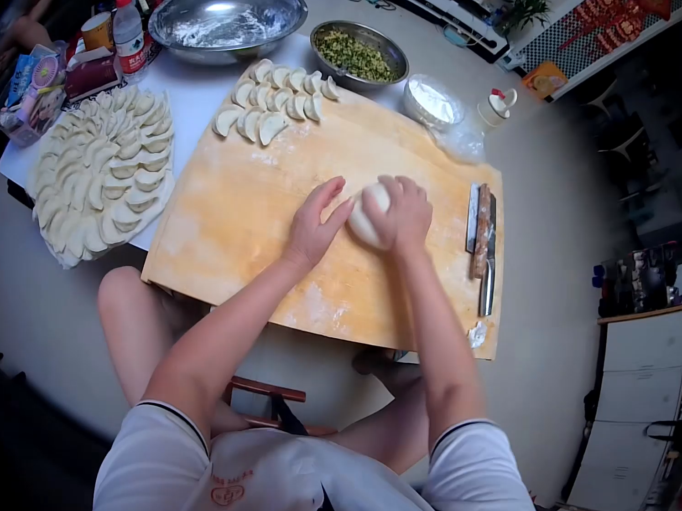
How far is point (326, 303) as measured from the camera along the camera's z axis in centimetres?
43.3

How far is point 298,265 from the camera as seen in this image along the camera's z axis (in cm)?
38.3

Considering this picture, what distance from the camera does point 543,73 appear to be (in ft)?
5.609

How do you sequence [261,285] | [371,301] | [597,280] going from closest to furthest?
[261,285], [371,301], [597,280]

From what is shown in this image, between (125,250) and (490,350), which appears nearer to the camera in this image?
(125,250)

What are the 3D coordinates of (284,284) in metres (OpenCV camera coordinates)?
(-0.078, 0.040, 0.378)

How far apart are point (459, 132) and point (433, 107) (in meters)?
0.101

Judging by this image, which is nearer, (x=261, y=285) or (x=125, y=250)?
(x=261, y=285)

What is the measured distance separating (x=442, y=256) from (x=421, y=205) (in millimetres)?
152

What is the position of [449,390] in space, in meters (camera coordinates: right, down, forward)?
(0.137, 0.178, 0.314)

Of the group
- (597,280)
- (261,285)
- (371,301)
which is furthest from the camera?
(597,280)

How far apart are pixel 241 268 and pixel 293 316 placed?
0.105 meters

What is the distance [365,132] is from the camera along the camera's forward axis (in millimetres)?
530

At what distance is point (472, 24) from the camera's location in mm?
1400

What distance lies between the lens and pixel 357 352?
904mm

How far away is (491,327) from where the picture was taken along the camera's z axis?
530mm

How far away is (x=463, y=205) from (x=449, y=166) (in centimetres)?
9.8

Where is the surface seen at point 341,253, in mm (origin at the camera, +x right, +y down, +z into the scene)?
(1, -3, 459)

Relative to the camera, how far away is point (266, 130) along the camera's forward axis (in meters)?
0.434

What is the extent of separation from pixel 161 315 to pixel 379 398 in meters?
0.505

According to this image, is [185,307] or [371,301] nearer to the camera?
[371,301]

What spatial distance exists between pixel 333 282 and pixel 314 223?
11.3 centimetres

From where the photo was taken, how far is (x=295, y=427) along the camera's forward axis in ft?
1.427
